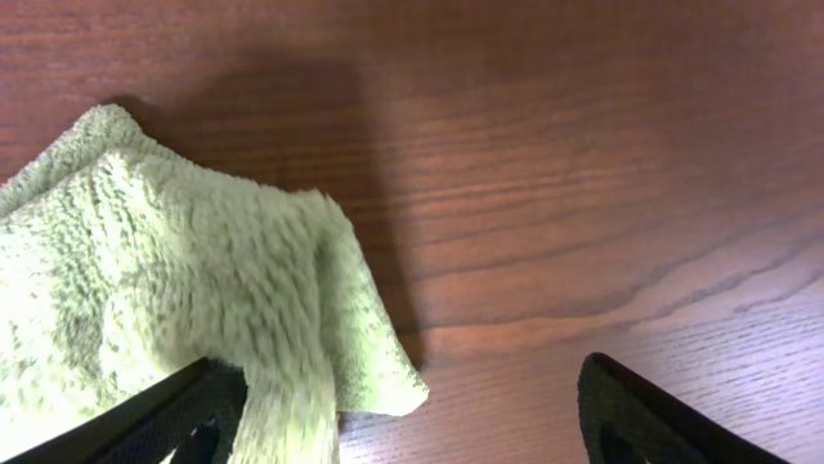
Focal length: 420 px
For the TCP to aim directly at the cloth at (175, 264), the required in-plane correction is 7.0 centimeters to the left and 1.0 centimeters up.
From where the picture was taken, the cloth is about 12.5 centimeters away.
